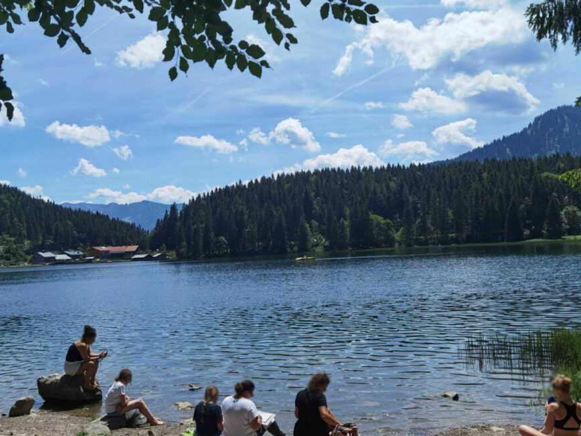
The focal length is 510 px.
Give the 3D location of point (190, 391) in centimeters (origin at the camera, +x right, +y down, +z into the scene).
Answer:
(-376, 653, 1906)

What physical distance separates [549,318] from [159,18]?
31428 millimetres

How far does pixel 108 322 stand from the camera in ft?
135

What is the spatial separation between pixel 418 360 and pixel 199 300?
1422 inches

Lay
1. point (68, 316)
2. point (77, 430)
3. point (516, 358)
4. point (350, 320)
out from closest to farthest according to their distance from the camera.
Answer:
point (77, 430) < point (516, 358) < point (350, 320) < point (68, 316)

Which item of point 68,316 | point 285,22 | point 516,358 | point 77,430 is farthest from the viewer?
point 68,316

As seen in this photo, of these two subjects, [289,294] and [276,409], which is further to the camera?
[289,294]

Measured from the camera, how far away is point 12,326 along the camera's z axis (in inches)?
1590

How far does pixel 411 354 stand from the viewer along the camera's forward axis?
23.1 meters

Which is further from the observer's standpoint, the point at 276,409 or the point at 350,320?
the point at 350,320

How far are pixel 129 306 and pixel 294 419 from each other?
4112 cm

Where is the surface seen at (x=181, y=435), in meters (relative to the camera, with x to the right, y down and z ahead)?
(-2.98, 5.91, 13.78)

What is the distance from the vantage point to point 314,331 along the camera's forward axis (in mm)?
30570

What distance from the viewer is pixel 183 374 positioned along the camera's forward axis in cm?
2166

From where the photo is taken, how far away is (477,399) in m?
16.3

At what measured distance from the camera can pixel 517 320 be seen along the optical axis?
3049cm

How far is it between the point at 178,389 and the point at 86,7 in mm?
17038

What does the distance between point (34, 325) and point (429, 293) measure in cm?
3417

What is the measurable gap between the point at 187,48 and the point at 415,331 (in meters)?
26.2

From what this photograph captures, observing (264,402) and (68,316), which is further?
(68,316)

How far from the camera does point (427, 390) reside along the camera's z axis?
57.5 feet

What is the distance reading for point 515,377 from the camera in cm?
1841

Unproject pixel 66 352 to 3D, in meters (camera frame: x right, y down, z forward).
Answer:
(-12.60, 7.56, 28.38)
